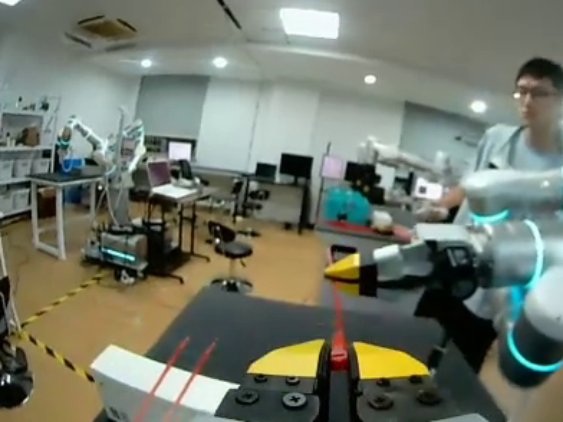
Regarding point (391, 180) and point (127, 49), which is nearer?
point (127, 49)

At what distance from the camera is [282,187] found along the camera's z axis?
504.1 centimetres

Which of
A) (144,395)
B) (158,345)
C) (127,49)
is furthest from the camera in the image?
(127,49)

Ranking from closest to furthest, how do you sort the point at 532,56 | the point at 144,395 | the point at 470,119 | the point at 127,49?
the point at 144,395
the point at 532,56
the point at 127,49
the point at 470,119

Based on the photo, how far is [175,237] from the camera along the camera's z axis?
11.419 ft

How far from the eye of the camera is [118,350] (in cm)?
36.0

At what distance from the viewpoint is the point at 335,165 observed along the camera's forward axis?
14.989ft

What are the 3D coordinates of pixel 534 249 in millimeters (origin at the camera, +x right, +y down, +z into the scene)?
(340, 54, 306)

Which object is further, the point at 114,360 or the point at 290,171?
the point at 290,171

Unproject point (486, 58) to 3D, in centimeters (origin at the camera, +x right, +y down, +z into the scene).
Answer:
(212.4, -170.8, 244.2)

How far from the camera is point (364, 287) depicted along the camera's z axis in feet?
1.18

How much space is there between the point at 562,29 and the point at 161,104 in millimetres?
6100

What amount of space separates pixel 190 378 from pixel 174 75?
5.97 metres

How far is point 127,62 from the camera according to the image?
4362 millimetres

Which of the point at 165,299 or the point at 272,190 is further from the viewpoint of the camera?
the point at 272,190

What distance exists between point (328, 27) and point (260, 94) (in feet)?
7.61

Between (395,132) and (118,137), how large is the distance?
13.059ft

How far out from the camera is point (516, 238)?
0.32 meters

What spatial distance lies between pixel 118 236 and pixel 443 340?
2.60 m

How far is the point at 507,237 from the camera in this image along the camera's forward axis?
32.6cm

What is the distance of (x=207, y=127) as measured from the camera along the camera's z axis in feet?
17.14

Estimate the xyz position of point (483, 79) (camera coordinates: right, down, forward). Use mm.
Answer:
(2534, -1760, 3050)

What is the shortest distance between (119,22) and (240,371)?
3.99 m
